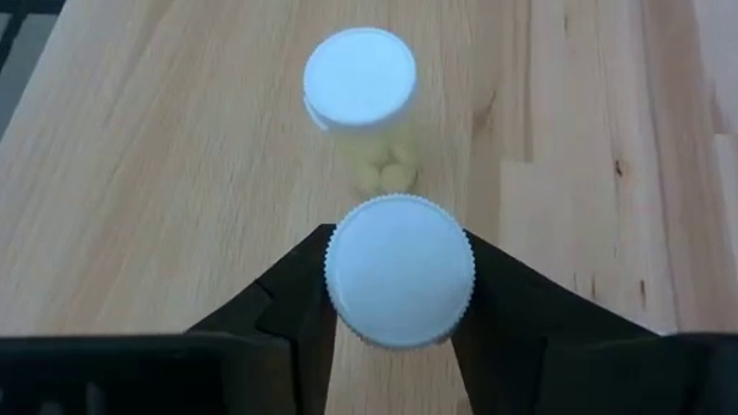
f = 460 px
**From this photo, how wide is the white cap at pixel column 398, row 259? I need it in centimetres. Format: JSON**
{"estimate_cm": 2.5}

